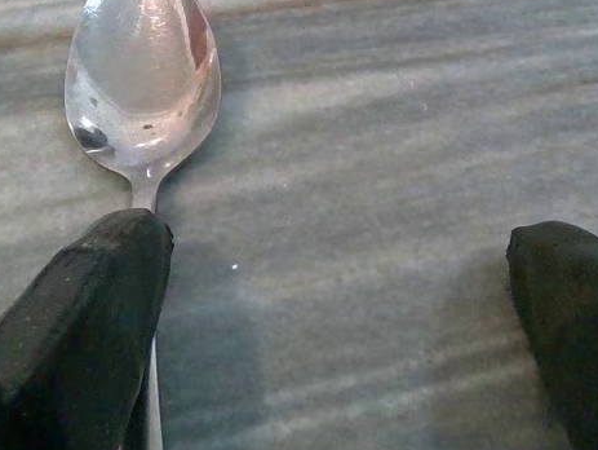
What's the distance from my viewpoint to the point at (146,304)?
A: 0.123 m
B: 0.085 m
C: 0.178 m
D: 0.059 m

B: 0.085 m

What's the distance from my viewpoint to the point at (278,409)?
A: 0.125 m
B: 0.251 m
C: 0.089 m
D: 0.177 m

C: 0.089 m

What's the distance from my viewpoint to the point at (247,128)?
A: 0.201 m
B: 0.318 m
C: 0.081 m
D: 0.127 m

D: 0.127 m

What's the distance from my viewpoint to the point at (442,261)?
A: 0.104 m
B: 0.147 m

A: 0.104 m

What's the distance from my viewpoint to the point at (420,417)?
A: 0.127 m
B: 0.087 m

B: 0.087 m

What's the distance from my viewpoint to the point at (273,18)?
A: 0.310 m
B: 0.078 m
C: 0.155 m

C: 0.155 m

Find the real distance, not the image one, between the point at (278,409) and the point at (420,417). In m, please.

0.024 m

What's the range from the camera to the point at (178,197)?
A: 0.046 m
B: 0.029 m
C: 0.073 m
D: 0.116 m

D: 0.116 m

